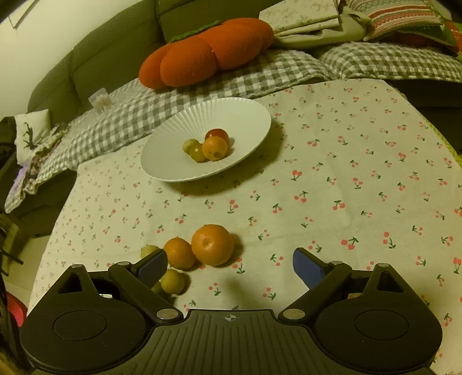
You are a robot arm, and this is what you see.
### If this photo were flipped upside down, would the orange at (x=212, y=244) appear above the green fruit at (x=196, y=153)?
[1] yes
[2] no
[1]

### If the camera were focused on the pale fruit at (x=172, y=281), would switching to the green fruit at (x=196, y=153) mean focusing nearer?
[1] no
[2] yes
[1]

